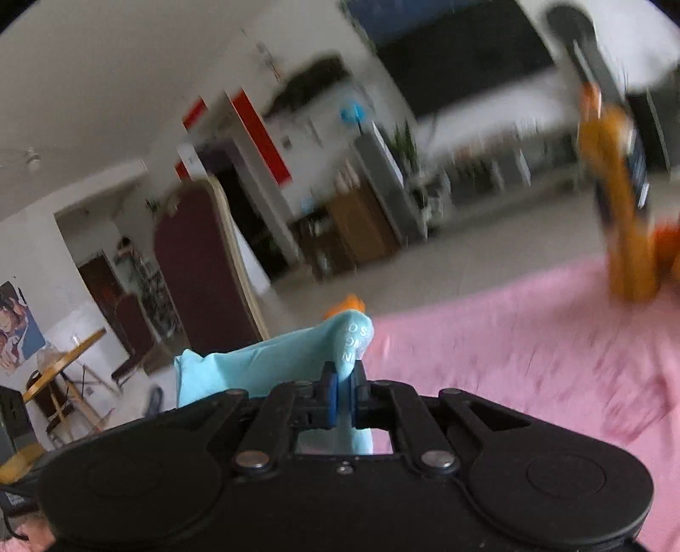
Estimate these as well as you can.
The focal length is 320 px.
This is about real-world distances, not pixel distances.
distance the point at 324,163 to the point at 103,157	3.0 m.
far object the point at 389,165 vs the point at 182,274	The point at 389,165.
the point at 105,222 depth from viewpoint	3.9 m.
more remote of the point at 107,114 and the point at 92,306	The point at 92,306.
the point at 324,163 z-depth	2.6 m.
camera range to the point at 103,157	2.9 m.
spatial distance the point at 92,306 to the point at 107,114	2.2 m.
